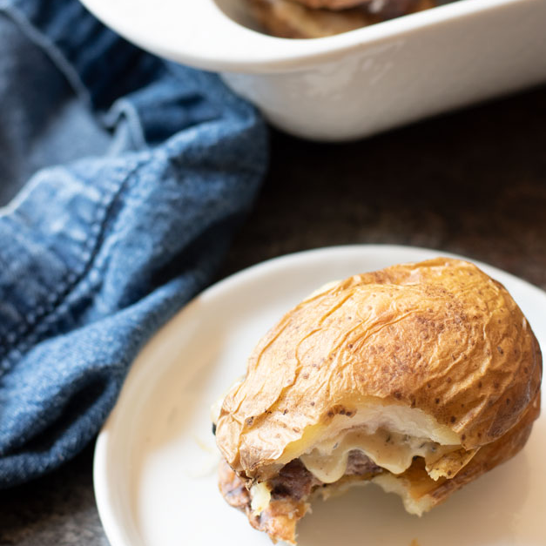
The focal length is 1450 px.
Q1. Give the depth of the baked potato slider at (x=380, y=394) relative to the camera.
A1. 37.3 cm

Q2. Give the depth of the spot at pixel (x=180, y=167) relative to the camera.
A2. 48.2 cm

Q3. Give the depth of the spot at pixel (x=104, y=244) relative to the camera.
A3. 47.6 cm

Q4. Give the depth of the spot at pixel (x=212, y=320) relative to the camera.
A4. 45.7 cm

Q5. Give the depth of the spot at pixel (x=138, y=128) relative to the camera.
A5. 51.1 cm

